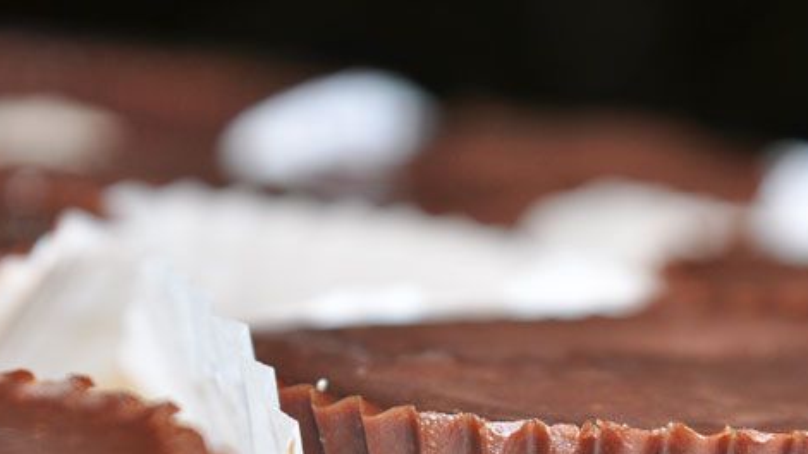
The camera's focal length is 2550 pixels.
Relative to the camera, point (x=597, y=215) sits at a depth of 37.5 cm.
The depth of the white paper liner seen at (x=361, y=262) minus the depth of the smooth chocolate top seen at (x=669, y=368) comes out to 7.9 cm.
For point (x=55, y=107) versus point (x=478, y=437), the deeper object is point (x=55, y=107).
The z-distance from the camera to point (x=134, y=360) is 21.6 cm.
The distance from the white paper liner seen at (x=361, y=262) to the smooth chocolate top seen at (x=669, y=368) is 8.8 cm.
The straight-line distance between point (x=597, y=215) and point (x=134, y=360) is 16.5 cm.
